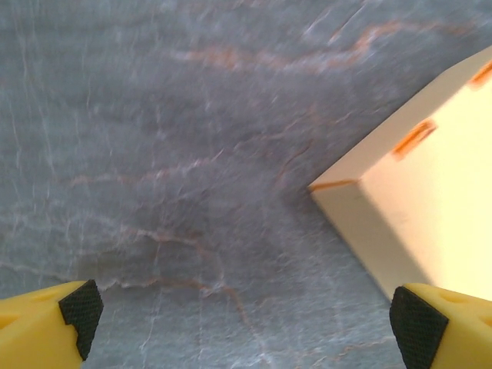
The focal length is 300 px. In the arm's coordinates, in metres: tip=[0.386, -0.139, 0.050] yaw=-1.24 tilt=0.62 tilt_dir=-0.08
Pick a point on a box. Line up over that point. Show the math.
Box: pixel (407, 196)
Spot straight below the gripper: (223, 275)
Offset right in the image ≈ 0.058 m
Offset up in the image ≈ 0.031 m
Image right, in the arm's axes = (cos(yaw), sin(yaw)) = (cos(-1.24), sin(-1.24)) = (0.325, -0.946)
Image up, in the arm's axes = (-sin(yaw), cos(yaw)) = (0.946, 0.325)
Move = offset right × image right + offset up × image up = 0.058 × (0.325, -0.946) + 0.031 × (0.946, 0.325) = (0.048, -0.045) m
New position = tip + move = (0.386, -0.139) + (0.048, -0.045) = (0.434, -0.184) m
Distance to move = √(0.048² + (-0.045)²) = 0.066 m
Lined up to begin with (within 0.02 m)? 0.066 ≥ 0.02, so no
